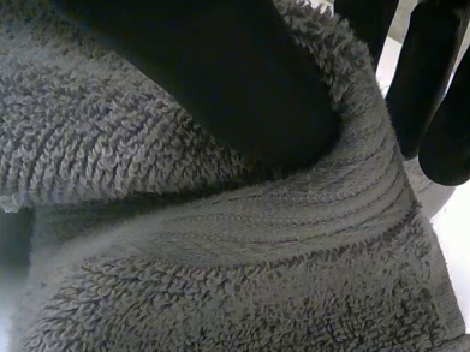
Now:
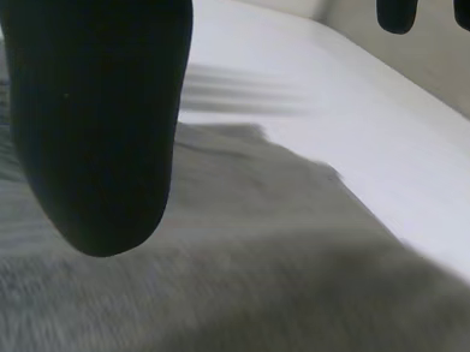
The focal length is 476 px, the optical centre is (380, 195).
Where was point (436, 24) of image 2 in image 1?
out of view
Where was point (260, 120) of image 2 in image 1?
out of view
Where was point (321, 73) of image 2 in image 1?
out of view
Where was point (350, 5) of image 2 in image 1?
out of view
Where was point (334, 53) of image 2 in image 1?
out of view
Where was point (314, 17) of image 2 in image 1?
out of view
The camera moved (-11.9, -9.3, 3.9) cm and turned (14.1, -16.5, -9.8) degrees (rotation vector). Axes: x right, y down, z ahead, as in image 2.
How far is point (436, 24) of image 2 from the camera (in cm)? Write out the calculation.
Match in image 1: out of view, so can't triangulate
Estimated depth ≈ 78.3 cm
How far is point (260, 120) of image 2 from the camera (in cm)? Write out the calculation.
Match in image 1: out of view, so can't triangulate
Estimated depth ≈ 45.0 cm
